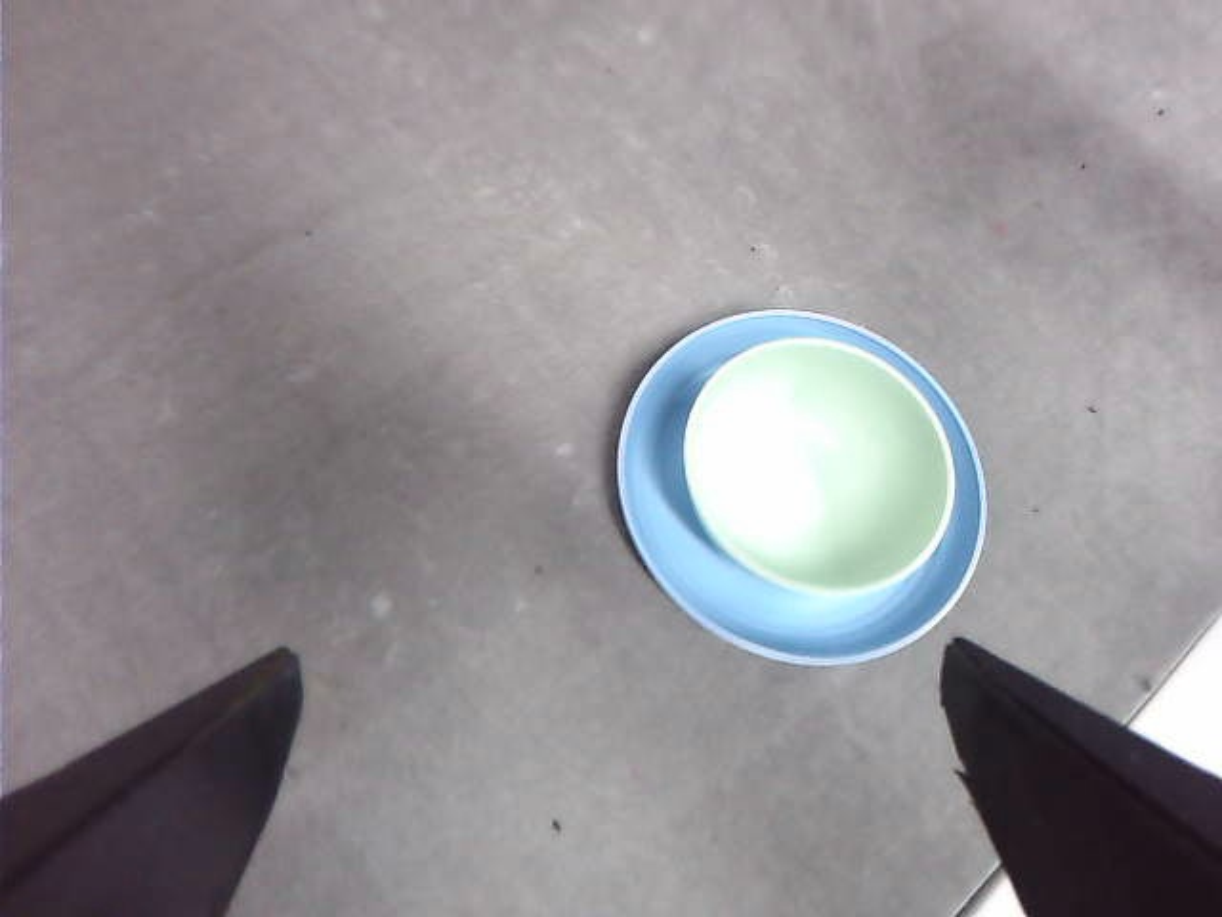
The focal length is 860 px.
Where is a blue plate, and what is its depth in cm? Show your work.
Location: (808, 629)
Edge pixels: (619, 488), (984, 488)
Span in pixels = 984 − 619 = 365 px
True span ≈ 20.1 cm
Depth = focal length × true span / span in pixels = 860 × 20.1 / 365 = 47.4 cm
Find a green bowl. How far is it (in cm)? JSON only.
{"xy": [816, 453], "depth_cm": 49.3}
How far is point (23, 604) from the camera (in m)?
0.416
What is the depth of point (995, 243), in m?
0.567
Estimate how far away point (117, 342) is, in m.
0.469
